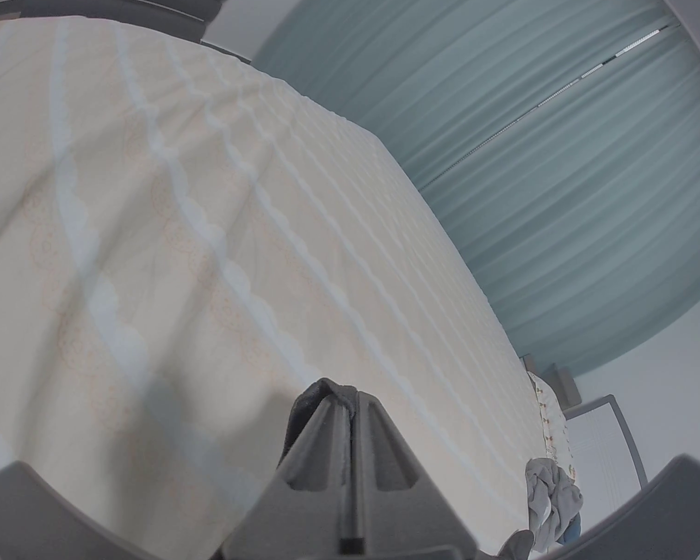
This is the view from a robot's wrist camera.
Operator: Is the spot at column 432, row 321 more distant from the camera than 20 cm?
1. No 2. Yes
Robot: 2
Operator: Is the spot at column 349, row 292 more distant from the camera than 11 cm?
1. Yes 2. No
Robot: 1
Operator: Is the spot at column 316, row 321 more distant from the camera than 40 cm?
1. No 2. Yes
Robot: 1
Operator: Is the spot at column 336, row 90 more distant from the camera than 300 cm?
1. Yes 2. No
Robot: 2
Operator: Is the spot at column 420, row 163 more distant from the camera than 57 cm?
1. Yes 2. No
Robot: 1
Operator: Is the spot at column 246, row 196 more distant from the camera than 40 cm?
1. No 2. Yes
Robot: 1
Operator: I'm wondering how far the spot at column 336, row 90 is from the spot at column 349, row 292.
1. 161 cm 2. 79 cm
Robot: 1
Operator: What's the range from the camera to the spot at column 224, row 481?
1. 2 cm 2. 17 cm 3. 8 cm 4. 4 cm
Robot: 3
